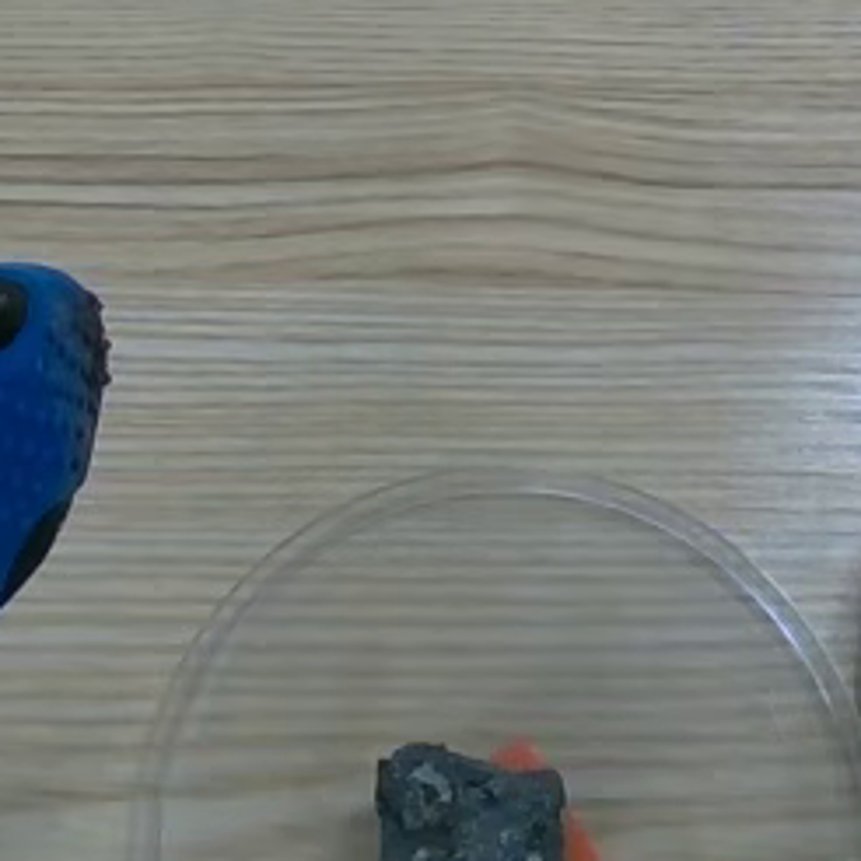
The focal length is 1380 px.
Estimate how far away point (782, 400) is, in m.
0.202
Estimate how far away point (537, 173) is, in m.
0.219
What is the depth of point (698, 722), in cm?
18.4
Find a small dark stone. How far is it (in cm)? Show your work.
Position in the image: (470, 831)
Edge pixels: (379, 857), (561, 857)
Apparent size = 561 - 379 = 182 px
Actual size: about 2.2 cm
Depth = focal length * actual size / apparent size = 1380 * 2.2 / 182 = 16.7 cm
